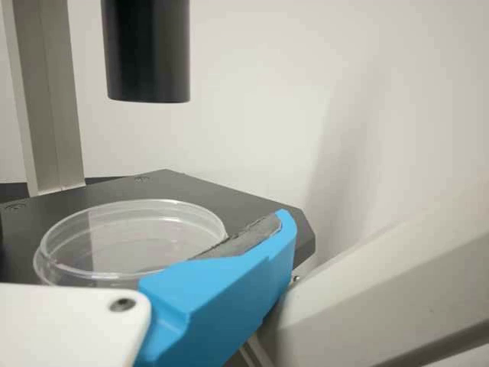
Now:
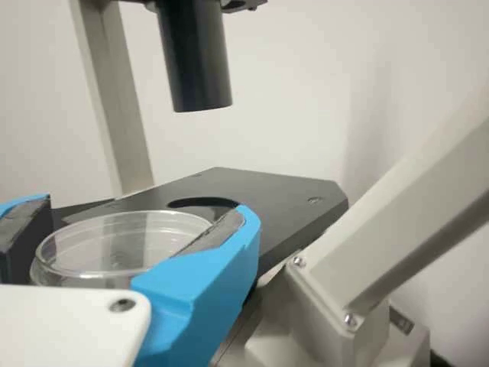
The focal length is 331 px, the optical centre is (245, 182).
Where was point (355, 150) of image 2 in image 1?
[324, 173]
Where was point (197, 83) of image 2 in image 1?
[144, 68]
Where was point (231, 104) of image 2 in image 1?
[188, 99]
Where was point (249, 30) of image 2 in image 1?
[227, 19]
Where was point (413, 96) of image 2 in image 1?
[396, 126]
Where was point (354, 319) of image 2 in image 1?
out of view
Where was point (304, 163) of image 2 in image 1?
[267, 178]
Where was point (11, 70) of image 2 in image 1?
out of view
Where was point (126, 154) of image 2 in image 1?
[50, 141]
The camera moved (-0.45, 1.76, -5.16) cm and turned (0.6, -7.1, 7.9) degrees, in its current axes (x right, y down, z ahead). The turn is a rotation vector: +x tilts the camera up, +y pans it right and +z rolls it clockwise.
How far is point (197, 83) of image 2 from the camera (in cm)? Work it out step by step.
In image 1: (144, 68)
Lens distortion: small
With the camera's turn undone = (144, 68) rotated by (-0.6, 7.1, -7.9) degrees = (174, 87)
Shift in x = 174 − 197 = -23 px
Pixels from centre = 174 − 245 = -71 px
Depth = (focal length × move right − pixels from centre × move ahead) ÷ shift = (331 × (-0.45) − (-71) × (-5.16)) ÷ (-23) = (-148.95 − 366.36) ÷ (-23) = -515.31 ÷ (-23) = 22.4 cm
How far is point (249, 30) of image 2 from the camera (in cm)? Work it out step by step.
In image 1: (227, 19)
Lens distortion: small
With the camera's turn undone = (227, 19) rotated by (-0.6, 7.1, -7.9) degrees = (246, 25)
Shift in y = 25 − 30 = -5 px, too small to triangulate
Depth ≈ 44.9 cm
